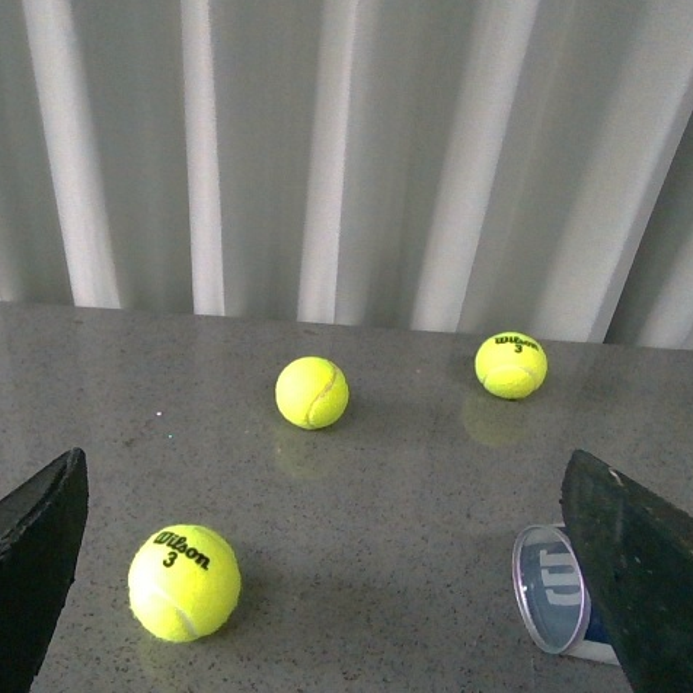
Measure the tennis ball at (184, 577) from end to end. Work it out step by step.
Real span: about 6.4 cm
Edges: (184, 526), (184, 641)
Apparent span = 641 - 526 = 115 px
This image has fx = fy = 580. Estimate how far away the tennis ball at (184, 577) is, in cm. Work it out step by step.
Depth = focal length * real span / apparent span = 580 * 6.4 / 115 = 32.3 cm
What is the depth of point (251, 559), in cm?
41.1
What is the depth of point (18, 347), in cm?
64.4
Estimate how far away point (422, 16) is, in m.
0.55
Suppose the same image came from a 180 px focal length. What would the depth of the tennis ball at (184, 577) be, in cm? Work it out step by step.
Depth = focal length * real span / apparent span = 180 * 6.4 / 115 = 10.0 cm
